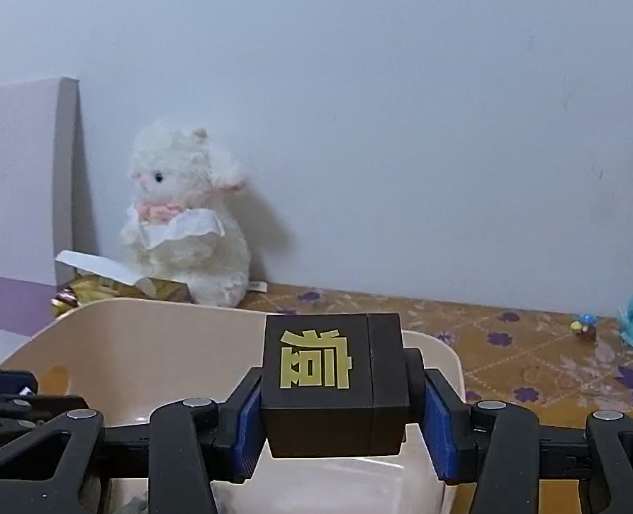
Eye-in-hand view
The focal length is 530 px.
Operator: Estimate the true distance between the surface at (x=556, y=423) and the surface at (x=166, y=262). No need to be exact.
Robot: 0.44 m
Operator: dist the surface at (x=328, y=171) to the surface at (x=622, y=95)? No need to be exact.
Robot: 0.36 m
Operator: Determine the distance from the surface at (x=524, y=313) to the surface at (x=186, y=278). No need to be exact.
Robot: 0.41 m
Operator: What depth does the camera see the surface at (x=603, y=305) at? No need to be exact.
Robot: 0.60 m
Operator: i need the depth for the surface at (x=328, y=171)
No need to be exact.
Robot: 0.65 m
